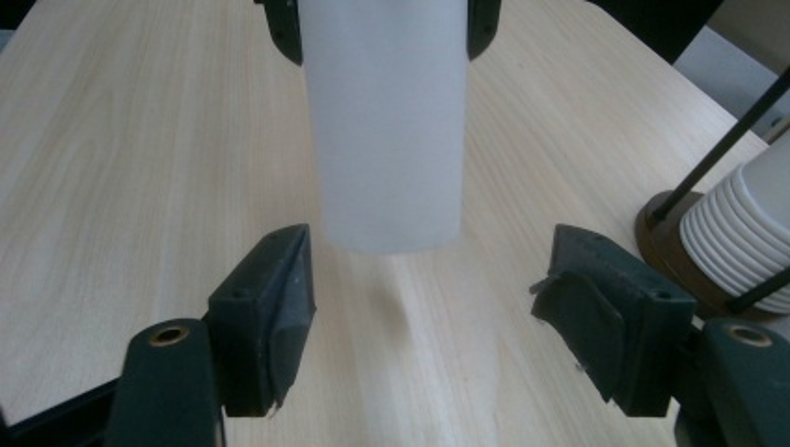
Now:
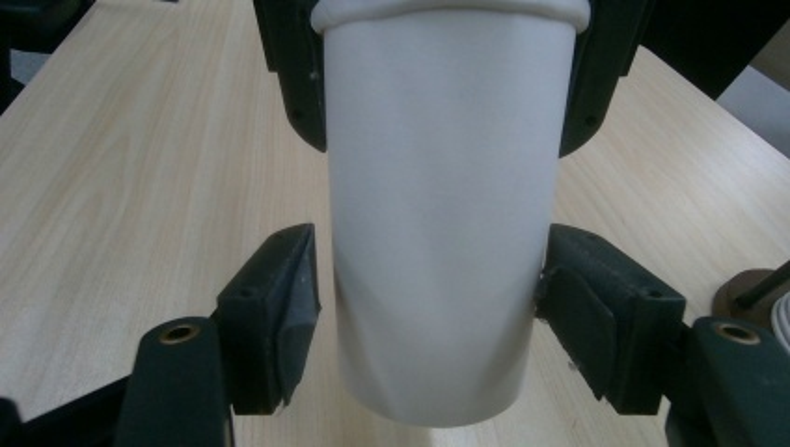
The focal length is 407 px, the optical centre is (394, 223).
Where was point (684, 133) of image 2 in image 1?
[626, 82]
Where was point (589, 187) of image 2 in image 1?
[537, 128]
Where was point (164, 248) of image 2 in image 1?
[157, 184]
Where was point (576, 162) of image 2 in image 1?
[526, 108]
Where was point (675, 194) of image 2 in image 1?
[613, 134]
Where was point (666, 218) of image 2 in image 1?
[603, 153]
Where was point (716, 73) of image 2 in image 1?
[674, 35]
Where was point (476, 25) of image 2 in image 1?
out of view
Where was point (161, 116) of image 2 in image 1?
[140, 73]
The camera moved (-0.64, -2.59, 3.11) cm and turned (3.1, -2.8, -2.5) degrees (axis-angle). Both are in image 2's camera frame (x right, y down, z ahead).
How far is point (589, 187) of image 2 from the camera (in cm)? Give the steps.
Same point in image 1: (537, 128)
Lens distortion: small
Corrected for the turn = (537, 128) rotated by (-3.1, 2.8, 2.5) degrees = (562, 156)
Parallax in y = 156 - 187 = -31 px
Pixels from centre = 156 - 223 = -67 px
Depth = (focal length * move down - pixels from centre * move ahead) / parallax = (407 * (-2.59) - (-67) * 3.11) / (-31) = (-1054.13 - (-208.37)) / (-31) = -845.76 / (-31) = 27.3 cm
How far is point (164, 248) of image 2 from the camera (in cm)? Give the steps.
Same point in image 1: (157, 184)
Lens distortion: small
Corrected for the turn = (157, 184) rotated by (-3.1, 2.8, 2.5) degrees = (185, 197)
Parallax in y = 197 - 248 = -51 px
Pixels from centre = 197 - 223 = -26 px
Depth = (focal length * move down - pixels from centre * move ahead) / parallax = (407 * (-2.59) - (-26) * 3.11) / (-51) = (-1054.13 - (-80.86)) / (-51) = -973.27 / (-51) = 19.1 cm
